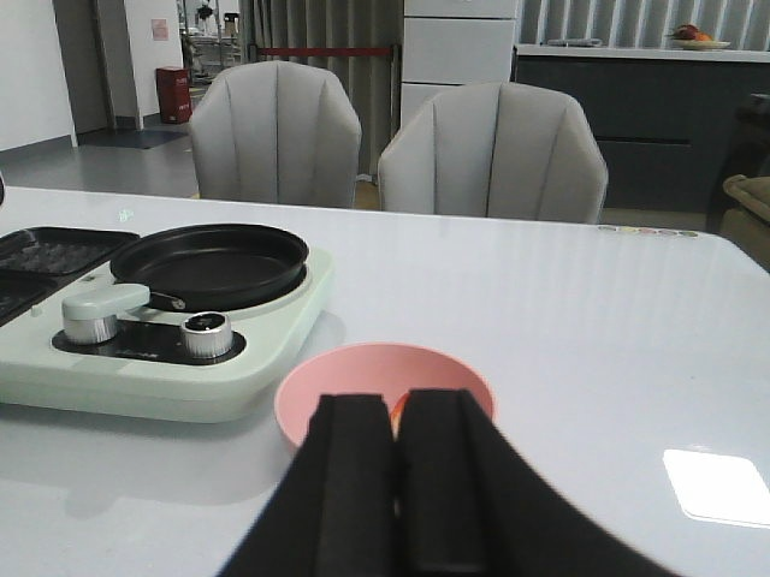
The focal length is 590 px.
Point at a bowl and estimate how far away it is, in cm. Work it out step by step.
Position in the image: (389, 369)
Edge pixels: (274, 403), (478, 372)
Apparent span = √((478 - 274)² + (403 - 372)²) = 206 px
Real span ≈ 13.5 cm
Depth = focal length × real span / apparent span = 590 × 13.5 / 206 = 38.7 cm
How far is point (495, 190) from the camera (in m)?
1.336
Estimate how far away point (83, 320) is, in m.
0.392
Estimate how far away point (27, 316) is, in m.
0.442
